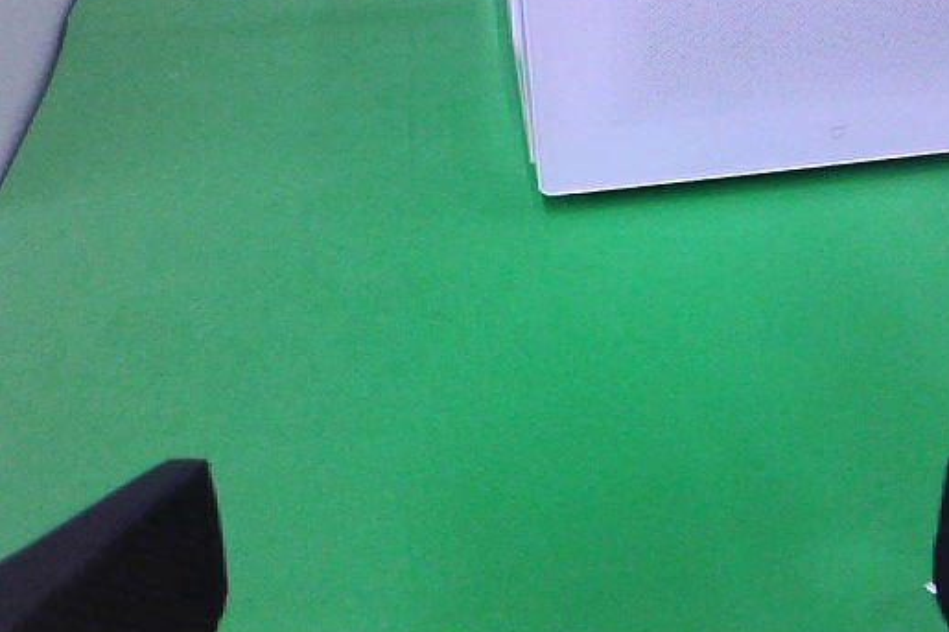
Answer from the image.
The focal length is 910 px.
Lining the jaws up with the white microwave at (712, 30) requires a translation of 7 centimetres right and 3 centimetres up.
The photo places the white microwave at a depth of 49 centimetres.
